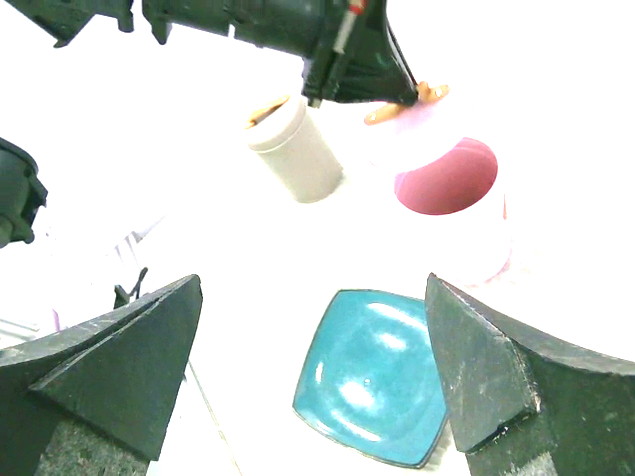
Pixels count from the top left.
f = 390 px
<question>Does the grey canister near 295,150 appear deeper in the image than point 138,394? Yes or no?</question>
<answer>Yes</answer>
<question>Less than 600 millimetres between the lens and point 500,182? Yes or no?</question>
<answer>Yes</answer>
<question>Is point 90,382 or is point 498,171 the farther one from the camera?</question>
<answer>Point 498,171</answer>
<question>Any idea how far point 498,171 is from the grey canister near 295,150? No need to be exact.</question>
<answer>304 millimetres</answer>
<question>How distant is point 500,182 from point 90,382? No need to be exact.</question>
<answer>370 millimetres</answer>
